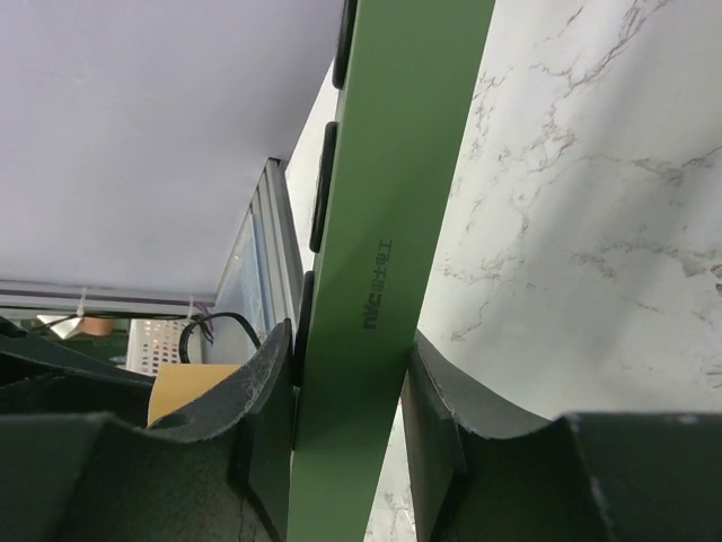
[request] Need the closer of the spot at pixel (406, 172) and the yellow plug seen at (186, 390) to the camera.
[A] the spot at pixel (406, 172)
[B] the yellow plug seen at (186, 390)
[reply] A
[request] Looking at this photo, what's the depth of the spot at pixel (336, 455)?
[A] 9.0 centimetres
[B] 13.1 centimetres
[reply] B
[request] Quick one: depth of the spot at pixel (425, 182)?
[A] 6.9 centimetres
[B] 10.7 centimetres
[C] 25.3 centimetres
[D] 16.4 centimetres
[reply] B
[request] How far does the spot at pixel (328, 299) lie from the point of view of this shot?
[A] 11.4 centimetres
[B] 19.6 centimetres
[C] 33.8 centimetres
[reply] A
[request] the spot at pixel (138, 402) further from lens than the spot at pixel (456, 229)
[A] Yes
[B] No
[reply] B
[request] how far away is the spot at pixel (336, 455) from the yellow plug seen at (186, 390)
[A] 11.6 centimetres
[B] 5.4 centimetres
[reply] B
[request] So how far is the spot at pixel (406, 172) from the spot at pixel (425, 182)?
[reply] 0.5 centimetres
[request] Give the depth of the spot at pixel (516, 251) relative to the camera.
[A] 114.1 centimetres
[B] 17.7 centimetres
[C] 61.3 centimetres
[D] 32.9 centimetres
[reply] B
